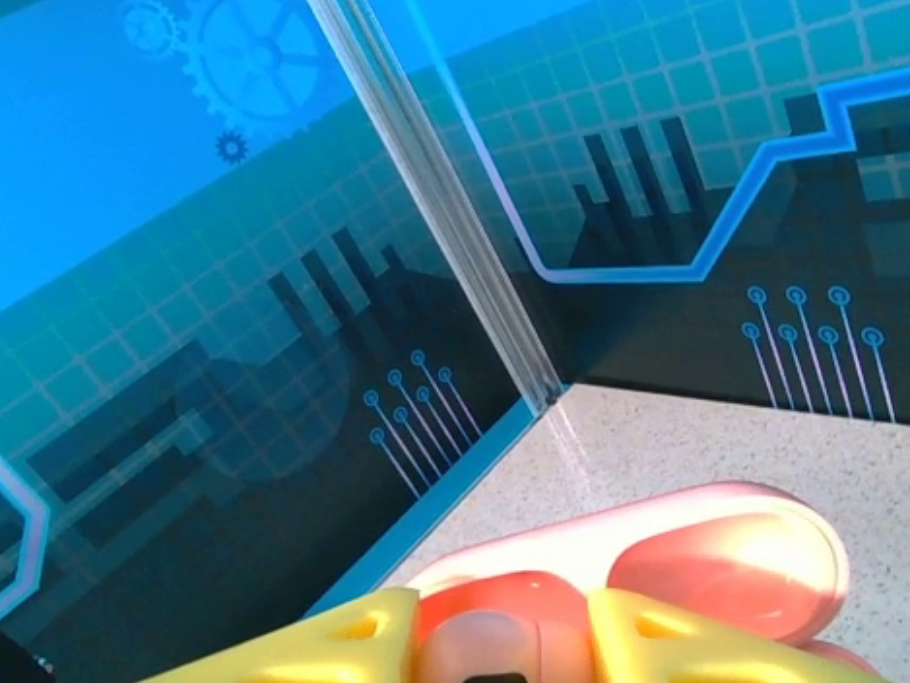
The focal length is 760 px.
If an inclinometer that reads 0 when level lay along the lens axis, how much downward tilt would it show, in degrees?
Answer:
23
